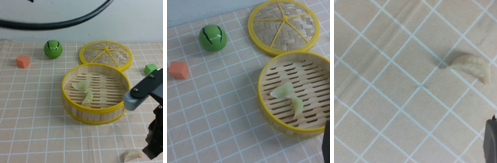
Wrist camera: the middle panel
Query: So which is further, the steamer at (259, 90) or the spot at (203, 73)?
Result: My answer is the spot at (203, 73).
Query: From the camera, how far is the spot at (220, 61)? A rough figure will do.
Result: It's 61 centimetres away.
Query: If you measured from the camera, would the spot at (179, 72) or the spot at (242, 17) be closer?
Result: It looks like the spot at (179, 72) is nearer.
Query: What's the range from the camera to the spot at (305, 120)? A rough figure will do.
Result: It's about 49 centimetres away.
Query: Find the depth of the spot at (268, 97). A rough figure will do.
Result: Looks like 53 centimetres.
